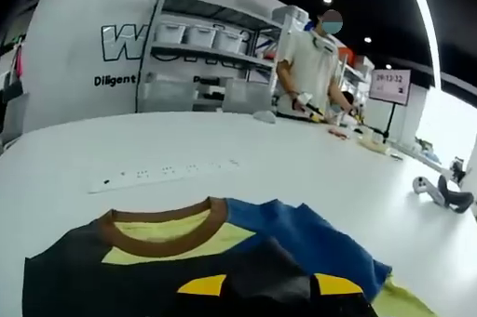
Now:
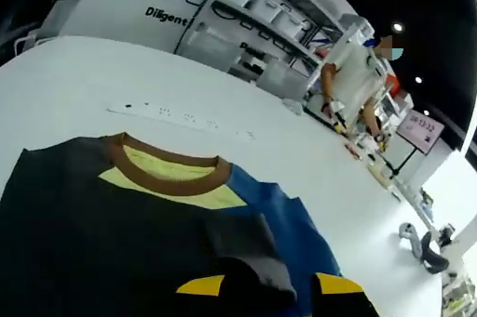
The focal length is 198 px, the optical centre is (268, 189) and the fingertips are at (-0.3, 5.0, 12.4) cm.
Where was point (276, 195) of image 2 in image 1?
[281, 211]
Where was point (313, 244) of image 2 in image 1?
[334, 242]
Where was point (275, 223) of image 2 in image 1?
[288, 239]
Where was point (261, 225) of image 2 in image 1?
[274, 248]
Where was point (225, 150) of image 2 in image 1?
[214, 187]
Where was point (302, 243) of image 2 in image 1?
[322, 246]
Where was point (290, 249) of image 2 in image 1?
[311, 258]
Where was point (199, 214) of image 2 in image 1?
[210, 262]
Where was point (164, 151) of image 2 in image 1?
[154, 213]
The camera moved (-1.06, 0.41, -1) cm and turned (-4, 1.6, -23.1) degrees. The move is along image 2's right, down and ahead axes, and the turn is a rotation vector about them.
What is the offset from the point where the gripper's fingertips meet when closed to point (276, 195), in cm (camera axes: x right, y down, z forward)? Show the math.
In image 1: (281, 211)
Lens distortion: small
With the camera's turn undone = (281, 211) rotated by (4, -1.6, 23.1) degrees = (269, 200)
Parallax in x = 269 - 276 = -7 px, too small to triangulate
Estimated depth ≈ 24.5 cm
Right of the camera = (x - centre x) × depth / focal length = (276 - 268) × 24.5 / 198 = 1.0 cm
Down from the camera = (y - centre y) × depth / focal length = (195 - 189) × 24.5 / 198 = 0.7 cm
From the fingertips = (right, down, depth) - fingertips = (1.0, 0.7, 24.5) - (-0.3, 5.0, 12.4) = (1.3, -4.3, 12.1) cm
Between the fingers? no
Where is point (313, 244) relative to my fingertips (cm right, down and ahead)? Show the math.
In image 1: (334, 242)
Lens distortion: small
With the camera's turn undone = (334, 242) rotated by (4, -1.6, 23.1) degrees = (304, 247)
Parallax in x = 304 - 313 = -9 px, too small to triangulate
Estimated depth ≈ 20.7 cm
Right of the camera ≈ 4.9 cm
Down from the camera ≈ 6.0 cm
From the fingertips = (right, down, depth) - fingertips = (4.9, 6.0, 20.7) - (-0.3, 5.0, 12.4) = (5.2, 1.0, 8.3) cm
Between the fingers? no
